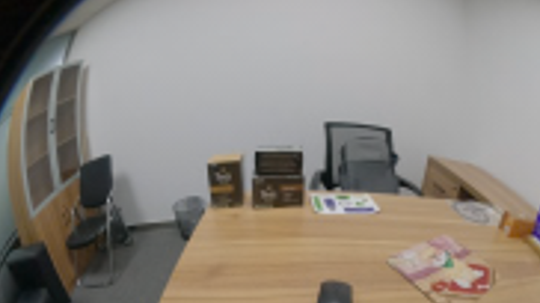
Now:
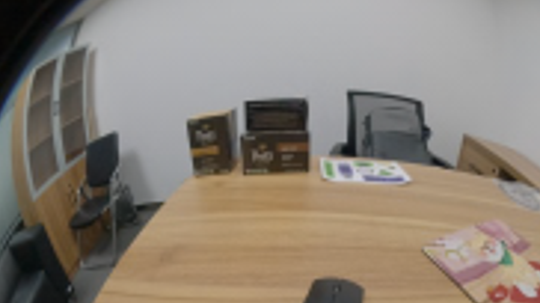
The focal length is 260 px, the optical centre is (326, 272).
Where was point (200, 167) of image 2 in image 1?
[217, 202]
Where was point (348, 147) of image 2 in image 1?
[326, 173]
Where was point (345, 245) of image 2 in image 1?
[336, 260]
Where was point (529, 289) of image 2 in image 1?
[465, 283]
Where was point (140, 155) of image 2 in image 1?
[132, 178]
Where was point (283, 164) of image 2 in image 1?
[284, 201]
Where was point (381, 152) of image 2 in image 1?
[355, 180]
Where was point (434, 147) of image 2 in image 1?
[401, 170]
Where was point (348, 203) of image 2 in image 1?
[335, 231]
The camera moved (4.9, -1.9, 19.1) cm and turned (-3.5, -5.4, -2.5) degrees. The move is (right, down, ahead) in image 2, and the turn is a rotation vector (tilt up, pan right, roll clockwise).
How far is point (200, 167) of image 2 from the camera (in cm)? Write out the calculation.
In image 1: (217, 202)
Lens distortion: too large to triangulate
Depth by eye ≈ 51.7 cm
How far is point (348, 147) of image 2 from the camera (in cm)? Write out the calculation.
In image 1: (326, 173)
Lens distortion: too large to triangulate
Depth by eye ≈ 121.8 cm
